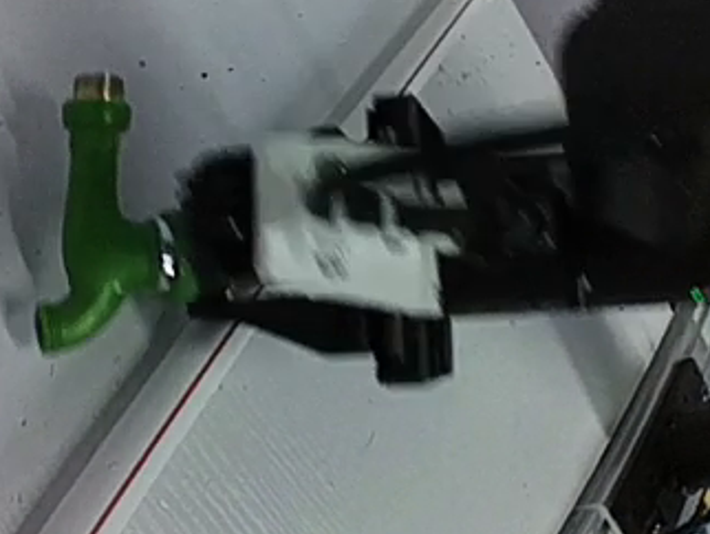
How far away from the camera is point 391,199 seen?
23.7cm

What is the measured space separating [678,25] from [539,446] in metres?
0.346

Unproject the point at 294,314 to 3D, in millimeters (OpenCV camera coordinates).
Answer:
(-22, 17, 274)

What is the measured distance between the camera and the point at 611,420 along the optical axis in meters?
0.544

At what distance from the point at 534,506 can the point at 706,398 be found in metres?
0.252

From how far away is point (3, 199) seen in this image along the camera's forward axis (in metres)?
0.287

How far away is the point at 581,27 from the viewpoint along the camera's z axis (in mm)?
192

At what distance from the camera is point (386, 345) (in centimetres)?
25.5

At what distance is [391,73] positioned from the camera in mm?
459

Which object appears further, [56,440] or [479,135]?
[56,440]

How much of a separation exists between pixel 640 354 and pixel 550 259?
1.312 feet

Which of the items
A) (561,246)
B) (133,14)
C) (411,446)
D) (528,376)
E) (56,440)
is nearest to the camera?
(561,246)

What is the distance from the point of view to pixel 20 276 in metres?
0.285

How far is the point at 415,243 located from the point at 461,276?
2.3cm

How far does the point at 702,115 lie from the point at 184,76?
0.265 m

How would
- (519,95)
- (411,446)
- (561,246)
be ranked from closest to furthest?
(561,246)
(411,446)
(519,95)

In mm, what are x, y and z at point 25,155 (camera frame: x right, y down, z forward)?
(-141, -46, 298)

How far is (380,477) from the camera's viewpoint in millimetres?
380

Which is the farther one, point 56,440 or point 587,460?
point 587,460

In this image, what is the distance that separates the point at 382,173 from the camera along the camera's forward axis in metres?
0.234

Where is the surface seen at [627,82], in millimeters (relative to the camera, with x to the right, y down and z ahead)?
(70, -47, 180)

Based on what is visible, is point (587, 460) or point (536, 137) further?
point (587, 460)

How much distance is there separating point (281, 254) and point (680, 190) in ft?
0.382
